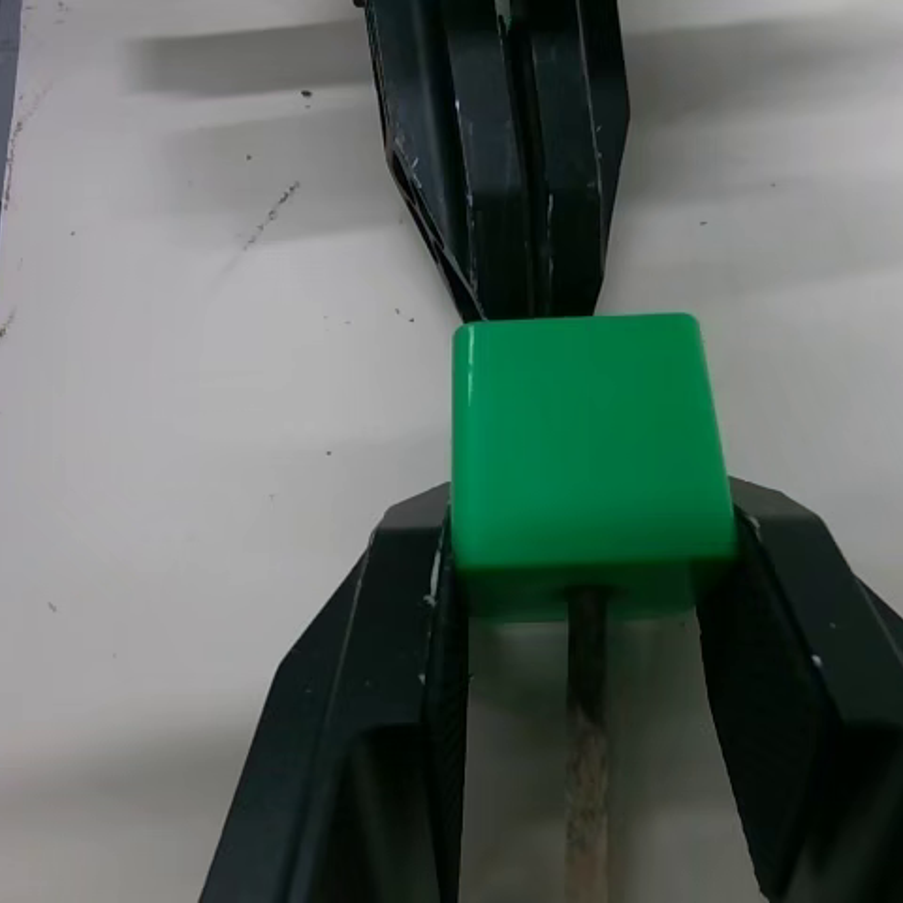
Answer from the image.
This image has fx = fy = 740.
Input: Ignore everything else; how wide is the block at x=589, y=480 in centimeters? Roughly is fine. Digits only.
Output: 3
